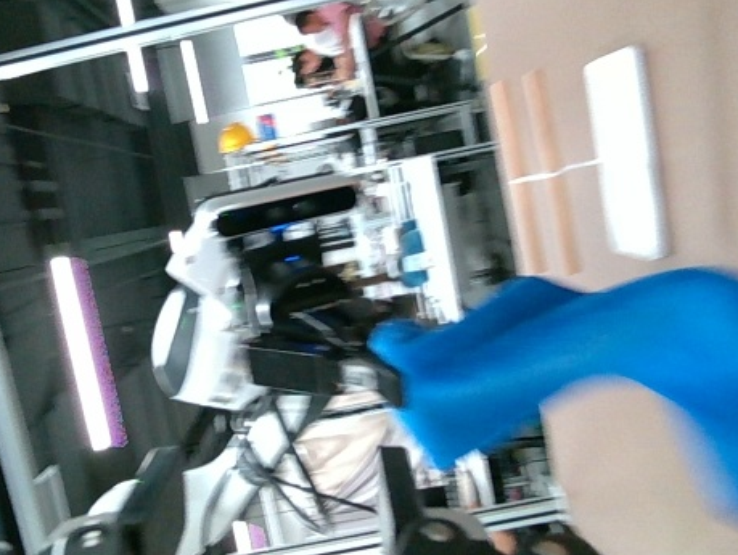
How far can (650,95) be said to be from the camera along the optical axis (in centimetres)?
67.8

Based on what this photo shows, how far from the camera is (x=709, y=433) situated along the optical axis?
0.317m

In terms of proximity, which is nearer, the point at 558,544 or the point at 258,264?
the point at 558,544

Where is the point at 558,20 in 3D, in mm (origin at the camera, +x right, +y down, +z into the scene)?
(261, -356, 863)

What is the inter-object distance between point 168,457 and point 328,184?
247 mm

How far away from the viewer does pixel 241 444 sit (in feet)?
1.637

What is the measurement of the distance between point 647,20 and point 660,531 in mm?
659

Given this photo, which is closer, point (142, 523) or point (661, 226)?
point (142, 523)

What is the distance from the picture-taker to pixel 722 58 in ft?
1.809

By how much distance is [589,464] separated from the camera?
1.118 m

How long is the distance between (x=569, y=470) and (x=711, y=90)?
0.848 meters

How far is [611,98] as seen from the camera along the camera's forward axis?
73.3 centimetres

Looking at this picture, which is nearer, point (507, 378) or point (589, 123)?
point (507, 378)

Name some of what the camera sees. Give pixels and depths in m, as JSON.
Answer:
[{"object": "towel", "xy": [637, 345], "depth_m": 0.315}]

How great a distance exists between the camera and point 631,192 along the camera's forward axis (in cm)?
73.8

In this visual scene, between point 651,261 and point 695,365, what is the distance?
47.2 centimetres

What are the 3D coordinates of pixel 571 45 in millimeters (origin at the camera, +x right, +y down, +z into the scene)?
(270, -310, 839)

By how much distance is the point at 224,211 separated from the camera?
357mm
